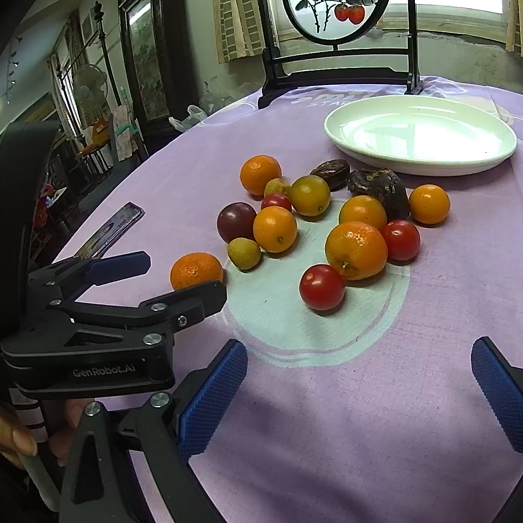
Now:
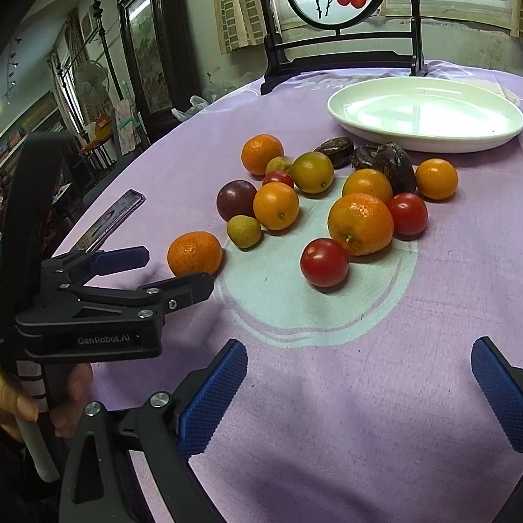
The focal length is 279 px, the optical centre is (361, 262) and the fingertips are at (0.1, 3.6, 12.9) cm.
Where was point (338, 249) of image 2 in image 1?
[335, 274]
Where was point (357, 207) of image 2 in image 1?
[353, 236]
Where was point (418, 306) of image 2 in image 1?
[410, 329]
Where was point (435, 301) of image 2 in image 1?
[425, 324]
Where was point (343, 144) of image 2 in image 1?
[339, 167]
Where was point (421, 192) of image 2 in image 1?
[414, 217]
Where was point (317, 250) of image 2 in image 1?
[315, 277]
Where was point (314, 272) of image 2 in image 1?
[312, 296]
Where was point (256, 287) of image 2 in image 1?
[256, 309]
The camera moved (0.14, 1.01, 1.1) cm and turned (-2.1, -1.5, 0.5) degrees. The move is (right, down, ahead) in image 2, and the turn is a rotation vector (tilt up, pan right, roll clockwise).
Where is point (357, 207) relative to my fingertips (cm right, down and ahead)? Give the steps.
In image 1: (353, 236)
Lens distortion: small
Corrected for the turn = (353, 236) rotated by (2.1, 1.5, -0.5) degrees = (360, 226)
Shift in y = 226 - 207 = 19 px
Pixels from centre = 226 - 262 = -36 px
Depth = (focal length * move down - pixels from centre * move ahead) / shift = (279 * 1.01 - (-36) * 1.1) / 19 = (281.79 - (-39.6)) / 19 = 321.39 / 19 = 16.9 cm
Right of the camera = (x - centre x) * depth / focal length = (357 - 361) * 16.9 / 279 = -0.2 cm
Down from the camera = (y - centre y) * depth / focal length = (207 - 262) * 16.9 / 279 = -3.3 cm
Offset = (right, down, depth) - fingertips = (-0.2, -3.3, 16.9) - (0.1, 3.6, 12.9) = (-0.3, -6.9, 4.0) cm
Between the fingers? no
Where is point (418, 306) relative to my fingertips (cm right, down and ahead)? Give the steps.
In image 1: (410, 329)
Lens distortion: too large to triangulate
Depth by eye ~ 16.3 cm
Right of the camera = (x - centre x) * depth / focal length = (418 - 361) * 16.3 / 279 = 3.3 cm
Down from the camera = (y - centre y) * depth / focal length = (306 - 262) * 16.3 / 279 = 2.6 cm
Offset = (right, down, depth) - fingertips = (3.3, 2.6, 16.3) - (0.1, 3.6, 12.9) = (3.2, -1.0, 3.4) cm
Between the fingers? no
